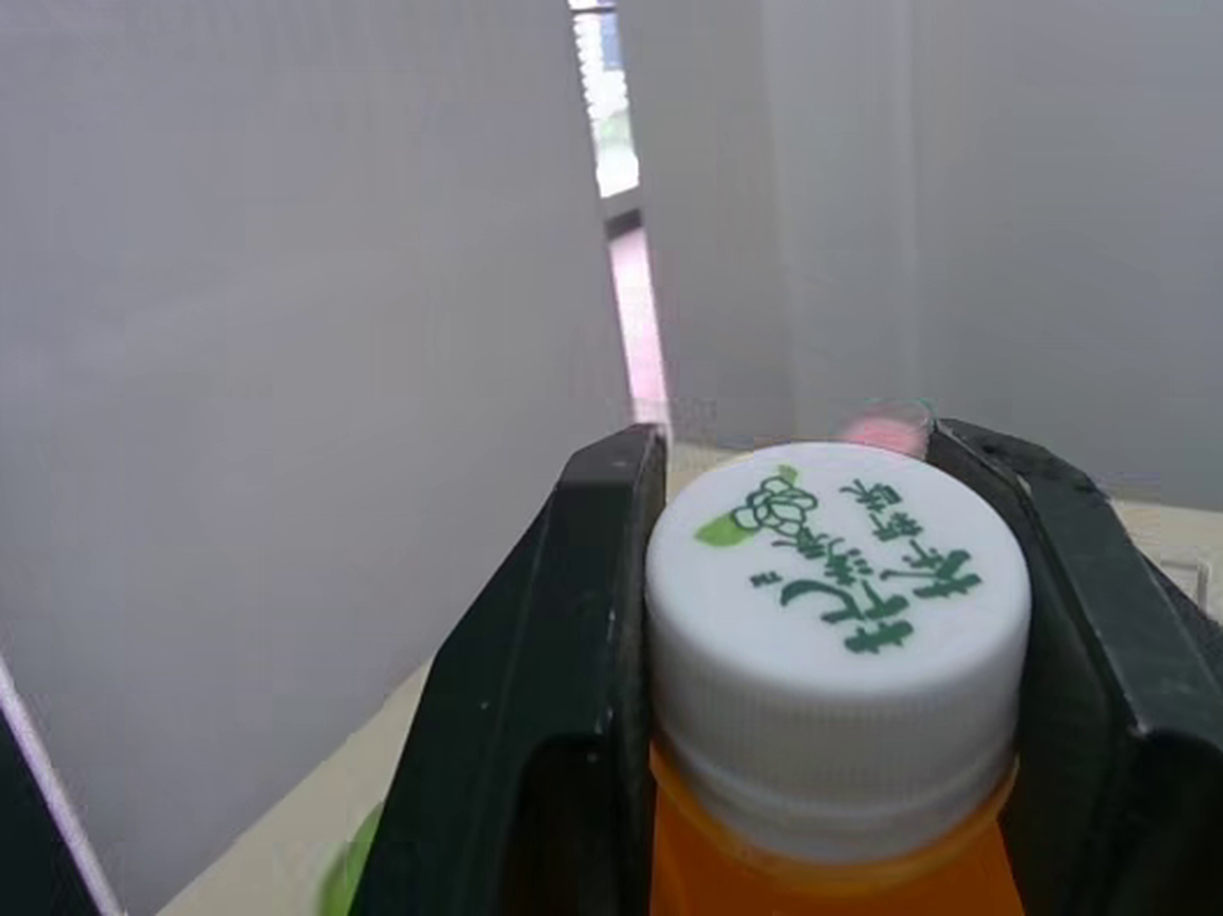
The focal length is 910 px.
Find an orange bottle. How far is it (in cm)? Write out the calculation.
Position in the image: (838, 593)
Edges: (653, 678), (1018, 678)
Size in pixels = 1018 − 653 = 365 px
True size ≈ 2.7 cm
Distance = focal length × true size / size in pixels = 910 × 2.7 / 365 = 6.7 cm
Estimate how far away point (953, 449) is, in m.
0.090
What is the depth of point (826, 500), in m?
0.079
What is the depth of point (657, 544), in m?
0.075
